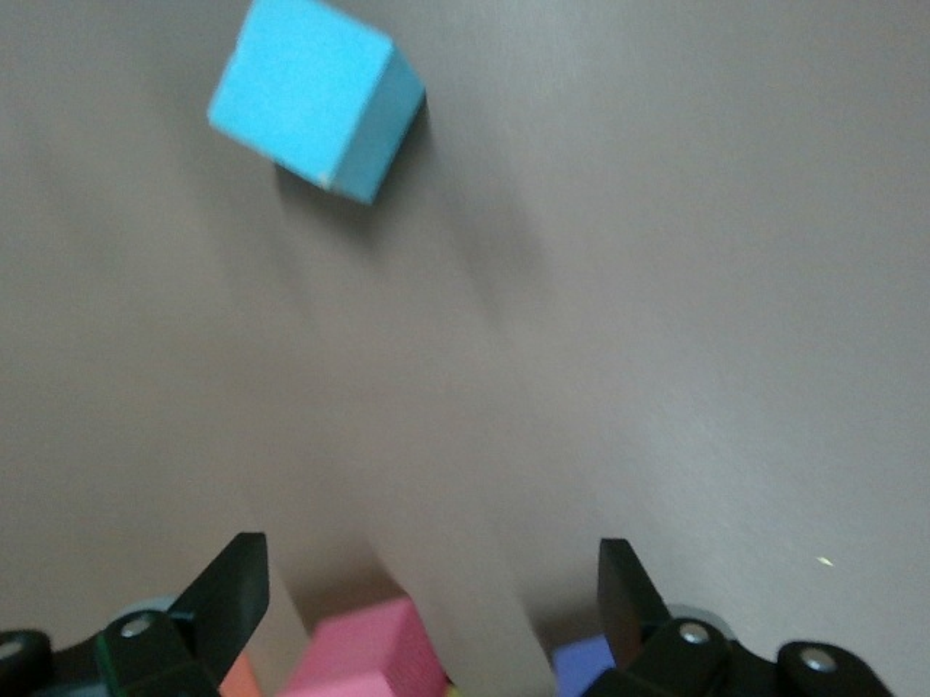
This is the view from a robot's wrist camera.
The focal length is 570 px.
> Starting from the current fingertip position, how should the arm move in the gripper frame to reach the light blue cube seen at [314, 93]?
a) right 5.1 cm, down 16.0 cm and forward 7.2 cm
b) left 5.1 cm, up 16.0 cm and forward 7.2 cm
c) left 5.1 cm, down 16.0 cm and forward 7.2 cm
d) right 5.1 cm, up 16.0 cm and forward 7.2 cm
b) left 5.1 cm, up 16.0 cm and forward 7.2 cm
